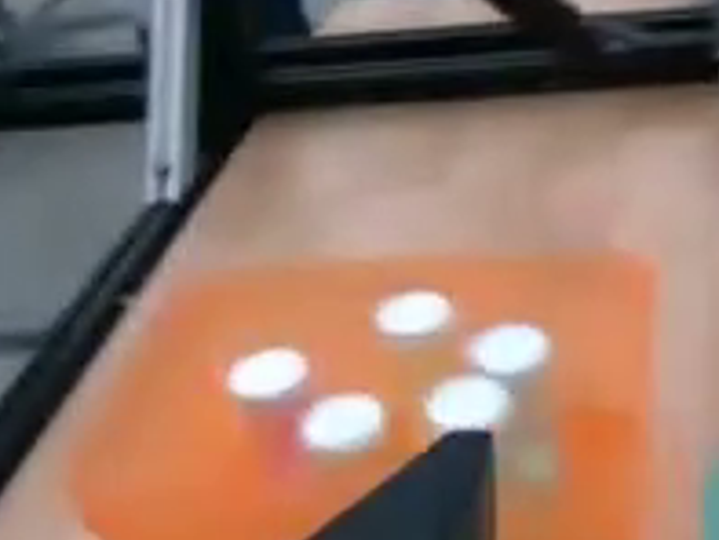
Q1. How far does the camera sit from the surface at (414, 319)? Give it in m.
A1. From the lens, the surface at (414, 319) is about 0.432 meters away.

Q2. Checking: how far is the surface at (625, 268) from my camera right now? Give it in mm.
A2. The surface at (625, 268) lies at roughly 428 millimeters from the camera.

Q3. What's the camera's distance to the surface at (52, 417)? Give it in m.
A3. In camera coordinates, the surface at (52, 417) has a depth of 0.548 meters.

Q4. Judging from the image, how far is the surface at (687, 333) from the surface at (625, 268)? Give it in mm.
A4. The vector from the surface at (687, 333) to the surface at (625, 268) has a length of 81 millimeters.

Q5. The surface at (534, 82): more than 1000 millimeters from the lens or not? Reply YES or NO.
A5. NO.

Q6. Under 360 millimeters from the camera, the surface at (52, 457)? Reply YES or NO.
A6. NO.

